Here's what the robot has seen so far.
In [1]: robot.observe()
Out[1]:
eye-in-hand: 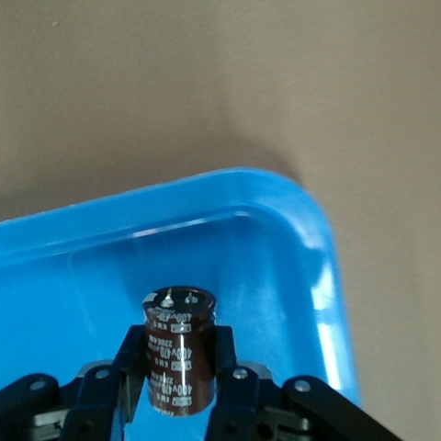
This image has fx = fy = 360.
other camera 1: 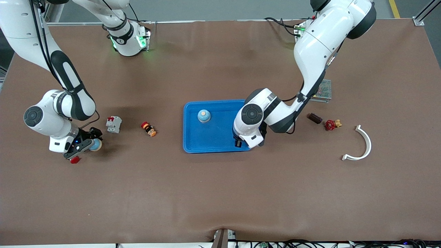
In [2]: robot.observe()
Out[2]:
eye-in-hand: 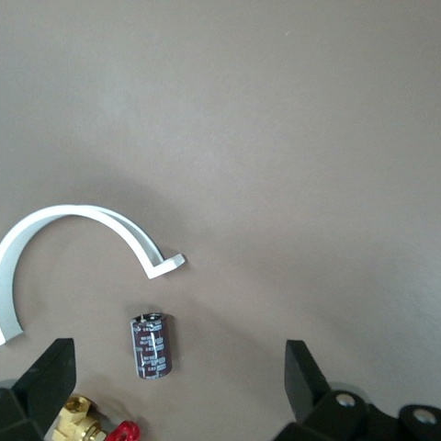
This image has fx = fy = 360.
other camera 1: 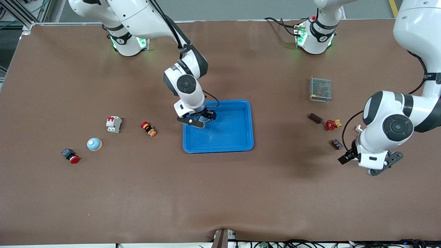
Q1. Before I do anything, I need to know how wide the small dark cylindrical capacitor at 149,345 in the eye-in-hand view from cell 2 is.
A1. 2.8 cm wide.

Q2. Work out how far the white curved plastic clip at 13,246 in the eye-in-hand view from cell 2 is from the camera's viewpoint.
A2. It's roughly 31.4 cm from the lens.

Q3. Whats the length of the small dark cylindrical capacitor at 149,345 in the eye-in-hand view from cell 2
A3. around 5.2 cm

